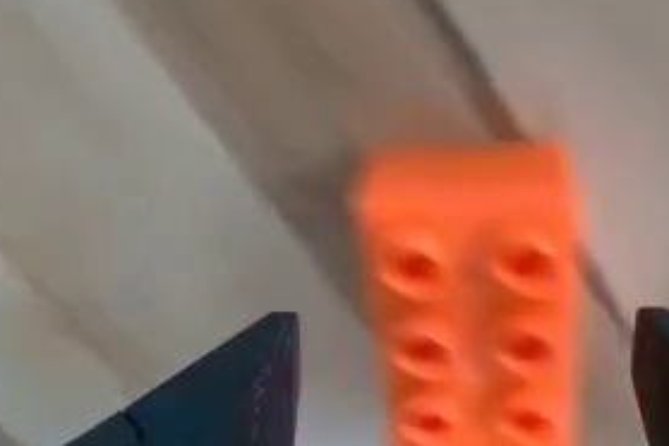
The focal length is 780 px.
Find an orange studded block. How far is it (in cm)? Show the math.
Position in the image: (463, 209)
Endpoints: (375, 331), (576, 323)
Apparent size = sqrt((576 - 375)^2 + (331 - 323)^2) = 201 px
True size: about 3.0 cm
Distance from the camera = focal length * true size / apparent size = 780 * 3.0 / 201 = 11.6 cm
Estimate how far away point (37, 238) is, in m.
0.14
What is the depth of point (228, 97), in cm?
12.5
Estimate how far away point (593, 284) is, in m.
0.14
